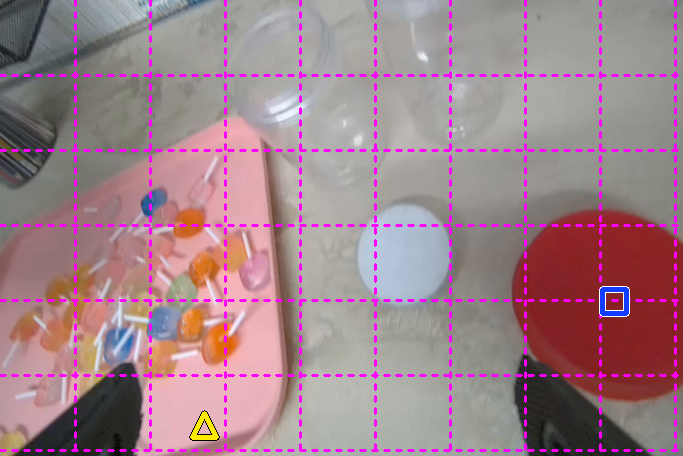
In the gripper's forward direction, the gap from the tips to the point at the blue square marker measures 55 millimeters.
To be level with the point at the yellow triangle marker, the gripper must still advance 80 millimeters.
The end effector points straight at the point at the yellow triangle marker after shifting 77 millimeters left and 142 millimeters down.
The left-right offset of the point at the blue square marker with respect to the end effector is 112 millimeters right.
